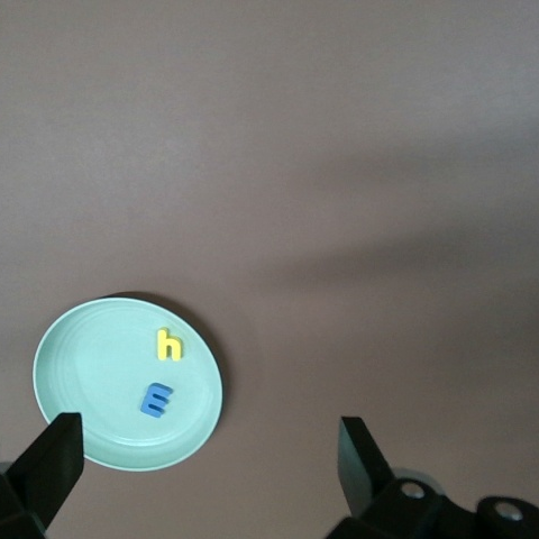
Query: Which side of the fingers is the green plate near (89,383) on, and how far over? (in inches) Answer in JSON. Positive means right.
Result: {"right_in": -6.1}
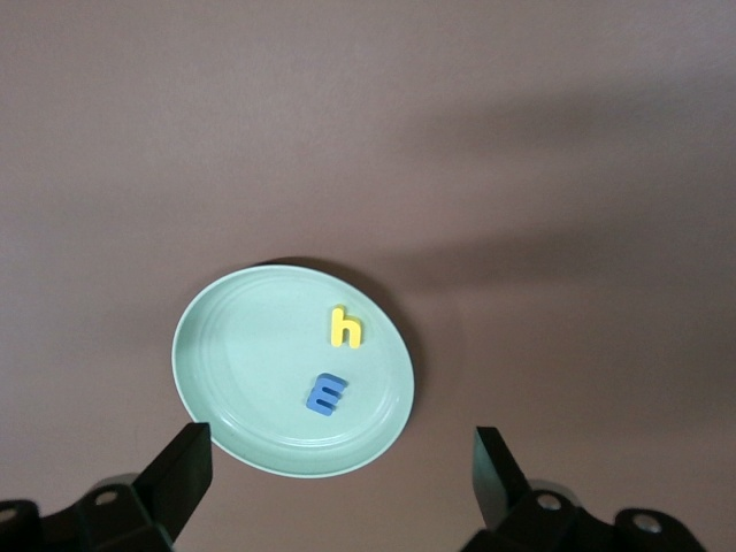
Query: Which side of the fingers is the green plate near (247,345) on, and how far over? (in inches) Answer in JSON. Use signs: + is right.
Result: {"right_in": -3.7}
